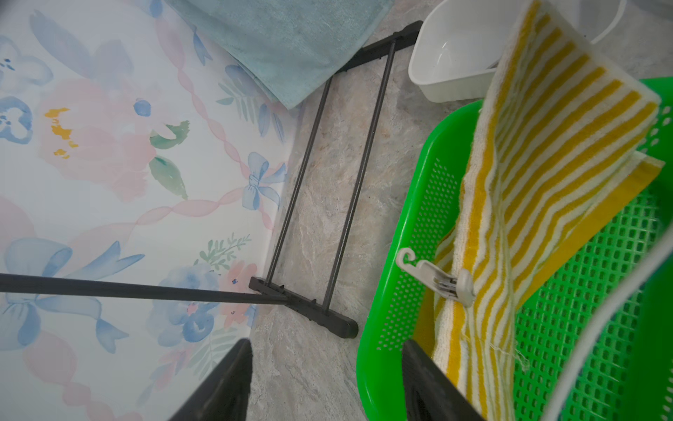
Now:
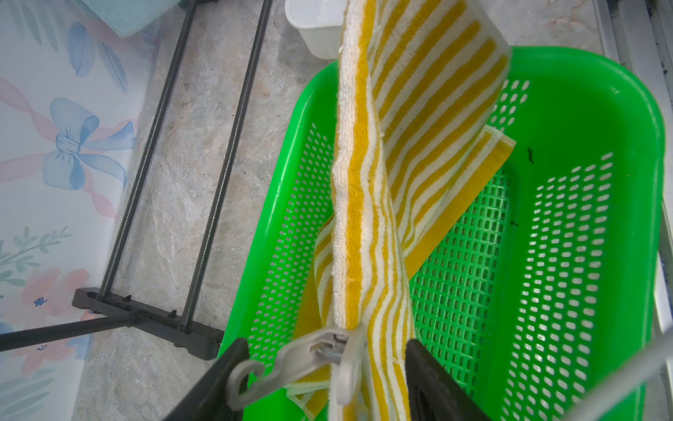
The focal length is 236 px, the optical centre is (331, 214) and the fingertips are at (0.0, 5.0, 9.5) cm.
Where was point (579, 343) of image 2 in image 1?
out of view
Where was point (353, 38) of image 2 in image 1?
[490, 103]
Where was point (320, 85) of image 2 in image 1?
[447, 127]
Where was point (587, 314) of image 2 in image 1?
out of view
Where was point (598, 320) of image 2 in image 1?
out of view
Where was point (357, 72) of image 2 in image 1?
[489, 121]
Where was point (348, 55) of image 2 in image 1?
[485, 113]
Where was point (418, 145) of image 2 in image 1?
[554, 178]
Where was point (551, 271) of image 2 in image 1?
out of view
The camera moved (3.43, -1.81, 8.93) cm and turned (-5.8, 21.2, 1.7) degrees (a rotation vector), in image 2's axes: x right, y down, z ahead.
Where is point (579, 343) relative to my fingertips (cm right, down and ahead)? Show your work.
Match in image 1: out of view, so can't triangulate
Estimated depth ≈ 15.2 cm
Right of the camera ≈ 16.1 cm
Down from the camera ≈ 7.8 cm
From the fingertips = (right, down, depth) - fingertips = (16.1, 7.8, 15.2) - (0.0, 5.0, 9.5) = (16.1, 2.8, 5.7) cm
Would closing now pinch that exact spot? no
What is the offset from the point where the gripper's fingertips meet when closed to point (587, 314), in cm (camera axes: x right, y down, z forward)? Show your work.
Match in image 1: out of view, so can't triangulate
Estimated depth ≈ 15.1 cm
Right of the camera ≈ 16.5 cm
Down from the camera ≈ 6.0 cm
From the fingertips = (right, down, depth) - fingertips = (16.5, 6.0, 15.1) - (0.0, 5.0, 9.5) = (16.5, 1.0, 5.6) cm
Would closing now pinch that exact spot? no
